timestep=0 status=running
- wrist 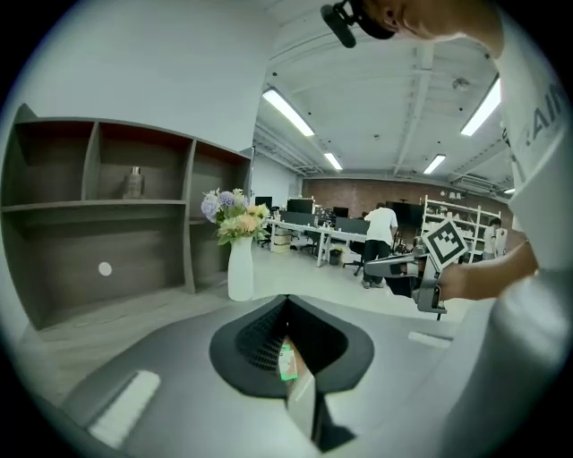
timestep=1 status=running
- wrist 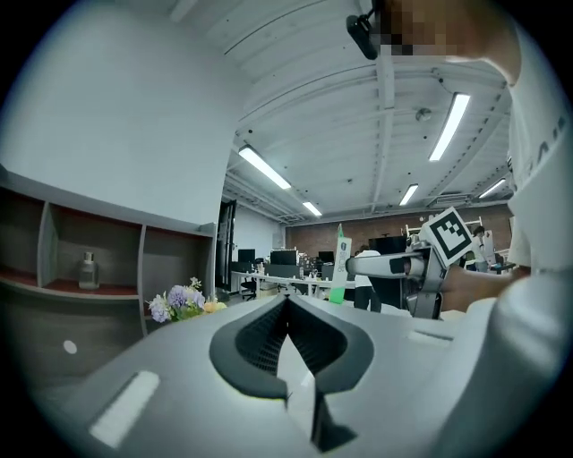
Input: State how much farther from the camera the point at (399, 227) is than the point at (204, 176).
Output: about 319 centimetres
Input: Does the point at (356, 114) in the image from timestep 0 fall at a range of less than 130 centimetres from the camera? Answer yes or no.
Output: no
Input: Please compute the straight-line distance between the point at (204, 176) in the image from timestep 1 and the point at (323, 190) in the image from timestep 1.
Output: about 323 centimetres
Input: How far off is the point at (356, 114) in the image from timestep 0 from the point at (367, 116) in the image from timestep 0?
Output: about 20 centimetres
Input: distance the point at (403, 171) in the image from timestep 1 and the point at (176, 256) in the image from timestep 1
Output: about 375 centimetres
